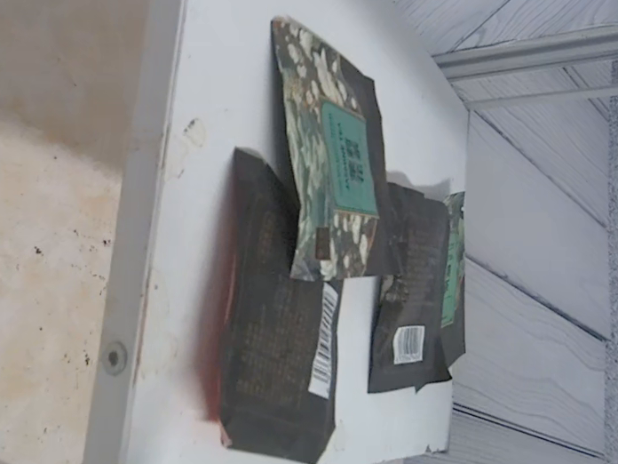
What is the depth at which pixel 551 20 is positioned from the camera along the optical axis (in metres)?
0.830

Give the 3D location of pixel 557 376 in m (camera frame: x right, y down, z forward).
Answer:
(0.278, 0.161, 0.835)

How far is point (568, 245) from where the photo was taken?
851mm

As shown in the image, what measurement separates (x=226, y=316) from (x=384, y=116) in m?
0.150

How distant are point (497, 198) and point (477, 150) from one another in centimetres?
6.7

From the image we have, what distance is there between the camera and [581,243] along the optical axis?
0.847 m

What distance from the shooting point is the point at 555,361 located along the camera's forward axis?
837 millimetres

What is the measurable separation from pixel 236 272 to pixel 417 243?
0.465ft

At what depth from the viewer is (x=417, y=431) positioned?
331 millimetres

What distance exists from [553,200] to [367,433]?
25.91 inches

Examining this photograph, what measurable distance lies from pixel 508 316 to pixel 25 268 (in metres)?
0.694

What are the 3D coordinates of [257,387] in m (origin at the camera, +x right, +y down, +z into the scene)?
(-0.017, 0.043, 0.180)

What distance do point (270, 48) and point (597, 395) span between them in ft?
2.425

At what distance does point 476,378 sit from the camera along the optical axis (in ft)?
2.841

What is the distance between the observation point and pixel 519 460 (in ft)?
2.738

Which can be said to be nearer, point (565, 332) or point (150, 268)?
point (150, 268)

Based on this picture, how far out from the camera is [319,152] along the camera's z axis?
0.206 m

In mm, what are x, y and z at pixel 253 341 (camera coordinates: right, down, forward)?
(-18, 30, 178)

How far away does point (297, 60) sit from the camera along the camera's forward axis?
0.204 meters

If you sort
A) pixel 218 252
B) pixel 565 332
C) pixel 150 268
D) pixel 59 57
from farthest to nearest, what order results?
pixel 565 332
pixel 59 57
pixel 218 252
pixel 150 268

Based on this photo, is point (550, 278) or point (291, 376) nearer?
point (291, 376)

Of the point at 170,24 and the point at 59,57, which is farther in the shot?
the point at 59,57

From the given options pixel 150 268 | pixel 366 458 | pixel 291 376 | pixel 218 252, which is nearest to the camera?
pixel 150 268
